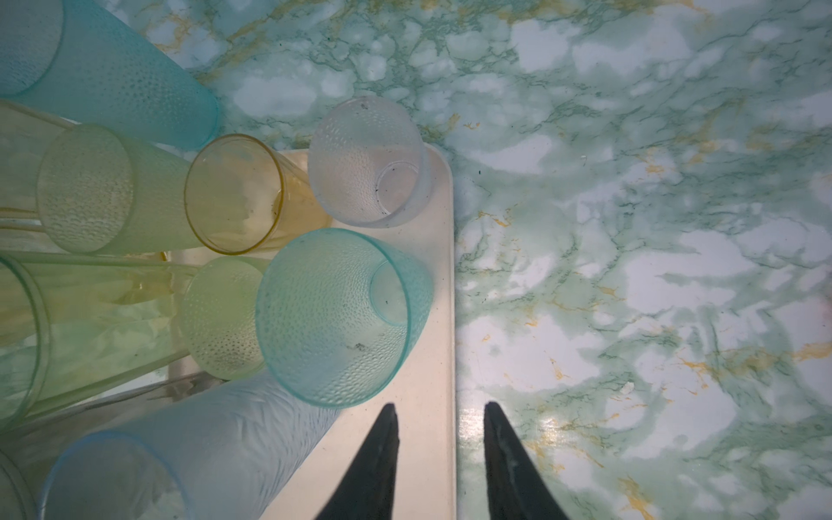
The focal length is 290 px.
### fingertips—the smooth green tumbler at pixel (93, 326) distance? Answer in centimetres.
Approx. 18.9 cm

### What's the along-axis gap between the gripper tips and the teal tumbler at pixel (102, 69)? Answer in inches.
Approx. 6.3 in

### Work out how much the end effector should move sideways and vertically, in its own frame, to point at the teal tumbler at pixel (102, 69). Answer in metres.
Left by 0.217 m and up by 0.101 m

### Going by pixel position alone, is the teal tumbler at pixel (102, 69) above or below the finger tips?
Above

